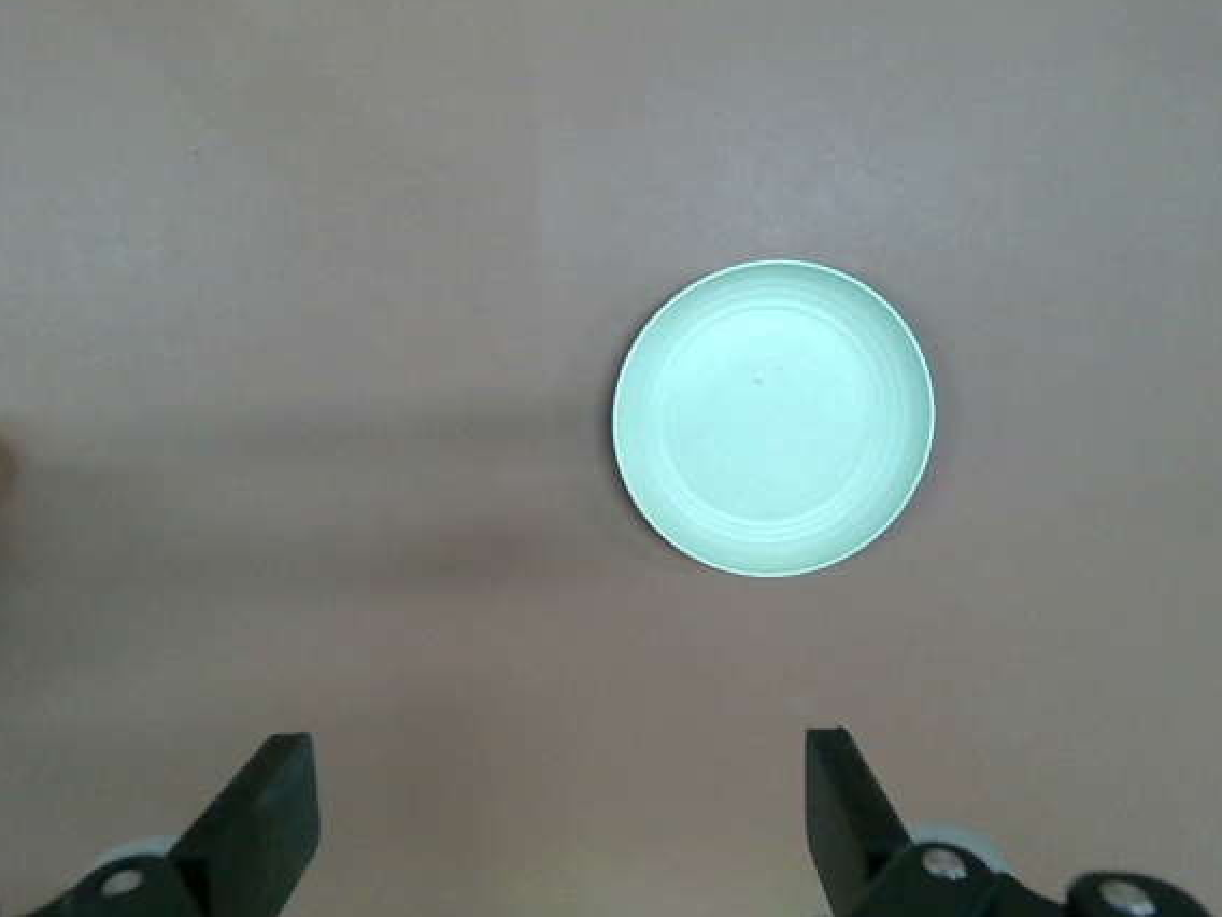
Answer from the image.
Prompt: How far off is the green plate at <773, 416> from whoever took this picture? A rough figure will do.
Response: 59 centimetres

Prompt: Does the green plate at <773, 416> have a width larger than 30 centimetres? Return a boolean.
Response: False

